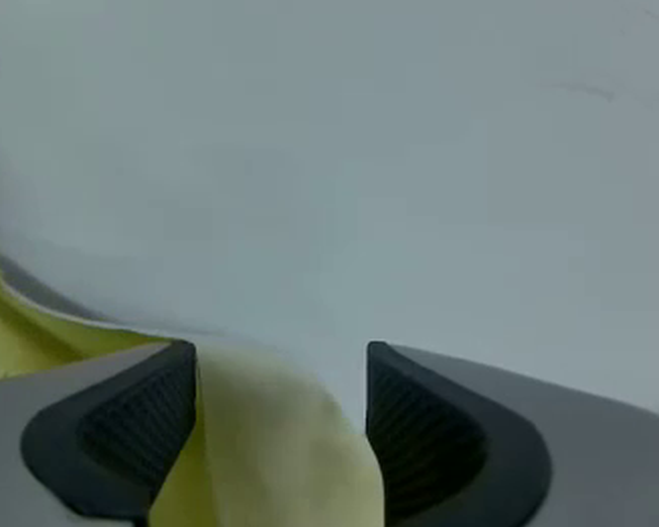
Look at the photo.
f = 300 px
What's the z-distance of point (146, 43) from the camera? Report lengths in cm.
The camera depth at point (146, 43) is 19 cm.

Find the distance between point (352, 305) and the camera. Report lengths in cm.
The distance between the lens and point (352, 305) is 34 cm.

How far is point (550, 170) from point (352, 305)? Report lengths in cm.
Measured point to point, point (550, 170) and point (352, 305) are 24 cm apart.

